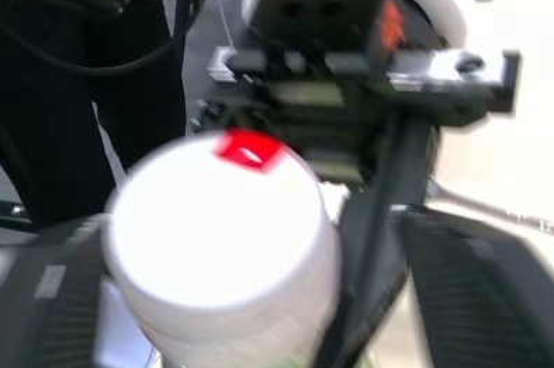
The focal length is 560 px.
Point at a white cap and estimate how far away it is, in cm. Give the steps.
Location: (221, 240)
Opposite edges: (123, 290), (328, 218)
Apparent size = √((328 - 123)² + (290 - 218)²) = 217 px
Physical size ≈ 3.4 cm
Distance from the camera = focal length · physical size / apparent size = 560 · 3.4 / 217 = 8.8 cm
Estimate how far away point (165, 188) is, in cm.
9.4
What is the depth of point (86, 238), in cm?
8.7
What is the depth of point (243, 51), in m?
0.149
